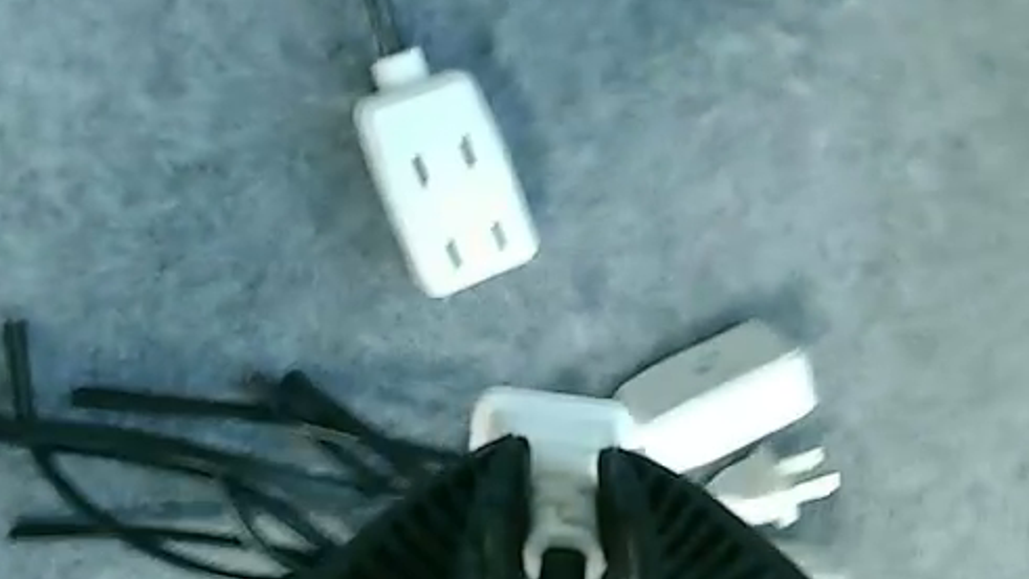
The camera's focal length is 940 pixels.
Prompt: The white plug near [436, 156] is how far from the camera? Tell me briefly.
Response: Close to 21.4 cm.

Prompt: The white plug near [436, 156] width? Tell me briefly.
Response: I'd say 3.1 cm.

Prompt: Tell me how long the white plug near [436, 156] is, end to end. Tell me briefly.
Response: Roughly 5.4 cm.

